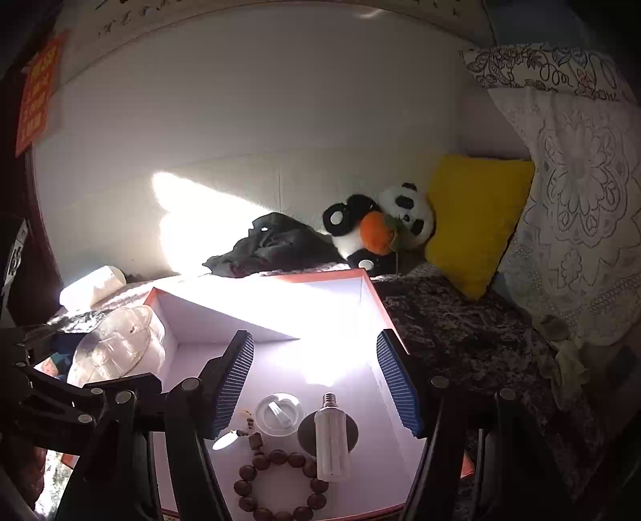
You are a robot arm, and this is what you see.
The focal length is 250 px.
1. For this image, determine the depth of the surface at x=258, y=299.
Approx. 38.0 cm
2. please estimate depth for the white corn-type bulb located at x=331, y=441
Approx. 17.4 cm
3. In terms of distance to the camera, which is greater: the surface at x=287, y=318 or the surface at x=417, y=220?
The surface at x=417, y=220
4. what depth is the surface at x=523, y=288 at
Approx. 45.6 cm
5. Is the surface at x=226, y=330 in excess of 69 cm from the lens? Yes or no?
No
